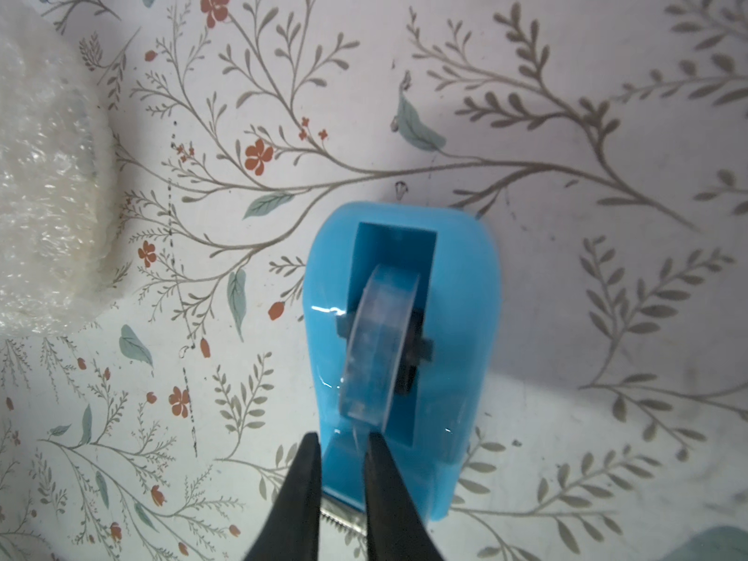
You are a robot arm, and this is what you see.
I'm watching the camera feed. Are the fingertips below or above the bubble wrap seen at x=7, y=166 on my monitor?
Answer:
Below
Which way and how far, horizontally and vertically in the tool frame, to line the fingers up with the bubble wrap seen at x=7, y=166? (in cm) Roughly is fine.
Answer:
Left: 17 cm and up: 6 cm
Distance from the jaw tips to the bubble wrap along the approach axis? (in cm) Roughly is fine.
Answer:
10 cm
